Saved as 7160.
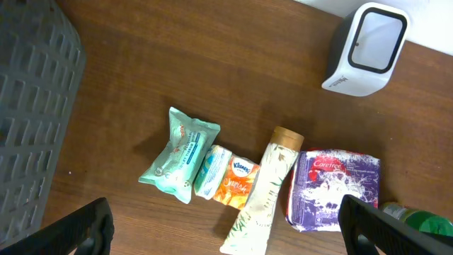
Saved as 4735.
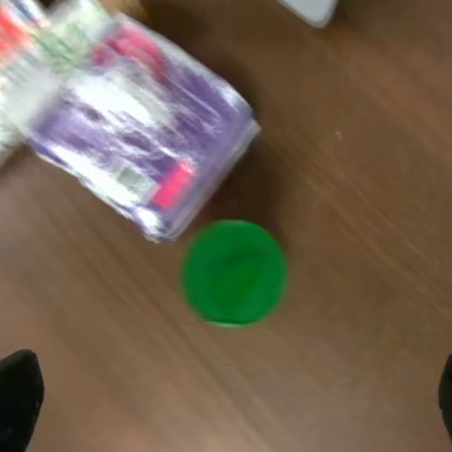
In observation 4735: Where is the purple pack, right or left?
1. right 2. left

2. left

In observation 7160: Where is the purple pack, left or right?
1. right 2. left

1. right

